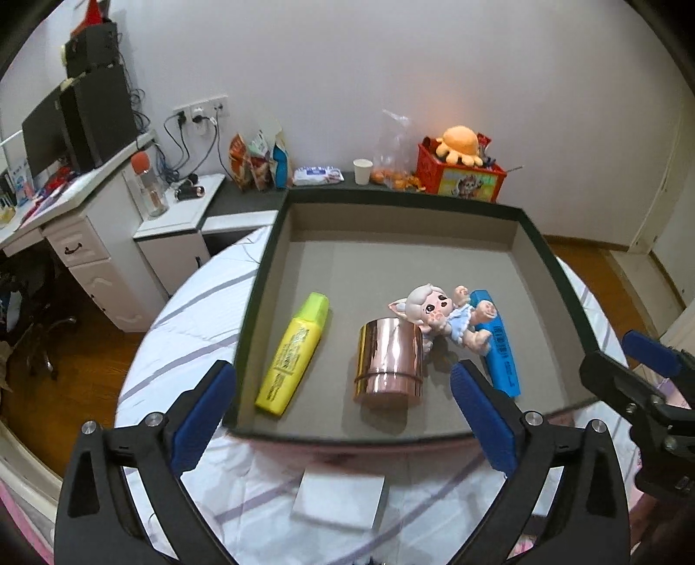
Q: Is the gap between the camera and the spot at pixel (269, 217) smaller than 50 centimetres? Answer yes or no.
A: No.
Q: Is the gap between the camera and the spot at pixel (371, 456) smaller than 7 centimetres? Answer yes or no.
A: No.
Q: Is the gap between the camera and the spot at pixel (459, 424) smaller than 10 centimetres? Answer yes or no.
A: No.
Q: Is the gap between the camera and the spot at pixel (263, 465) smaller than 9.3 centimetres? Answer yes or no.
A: No.
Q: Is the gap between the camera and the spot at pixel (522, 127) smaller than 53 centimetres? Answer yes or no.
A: No.
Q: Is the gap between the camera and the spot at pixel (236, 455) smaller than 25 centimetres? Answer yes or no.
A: Yes.
